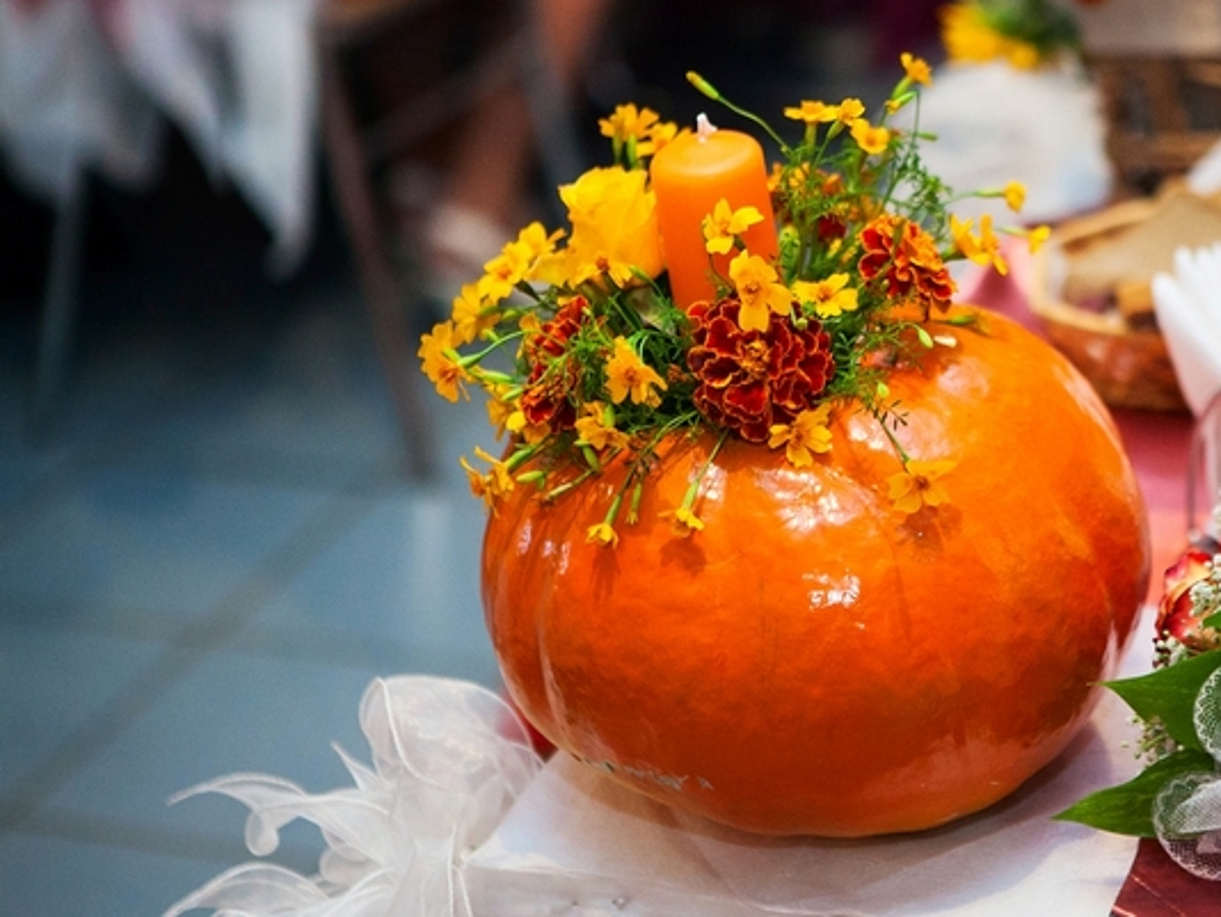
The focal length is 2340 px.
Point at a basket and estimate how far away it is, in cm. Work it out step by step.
Position in the image: (1103, 332)
Edges: (1057, 229), (1144, 410)
Size in the image = sqrt((1144 - 1057)^2 + (410 - 229)^2) = 201 px
Real size ≈ 12.0 cm
Depth = focal length * real size / size in the image = 2340 * 12.0 / 201 = 139.7 cm
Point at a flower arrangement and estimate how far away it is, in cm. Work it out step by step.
Position in the image: (716, 302)
Edges: (447, 399), (1018, 184)
Size in the image = sqrt((1018 - 447)^2 + (399 - 184)^2) = 610 px
Real size ≈ 26.6 cm
Depth = focal length * real size / size in the image = 2340 * 26.6 / 610 = 102.0 cm
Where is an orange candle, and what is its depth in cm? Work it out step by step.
Position in the image: (696, 200)
Edges: (689, 305), (719, 131)
Size in the image = sqrt((719 - 689)^2 + (305 - 131)^2) = 177 px
Real size ≈ 7.6 cm
Depth = focal length * real size / size in the image = 2340 * 7.6 / 177 = 100.5 cm
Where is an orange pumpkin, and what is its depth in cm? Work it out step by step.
Position in the image: (840, 607)
Edges: (515, 698), (1142, 520)
Size in the image = sqrt((1142 - 515)^2 + (698 - 520)^2) = 652 px
Real size ≈ 27.7 cm
Depth = focal length * real size / size in the image = 2340 * 27.7 / 652 = 99.4 cm
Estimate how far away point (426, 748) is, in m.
1.11
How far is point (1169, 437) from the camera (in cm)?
139.1
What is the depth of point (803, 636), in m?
0.97
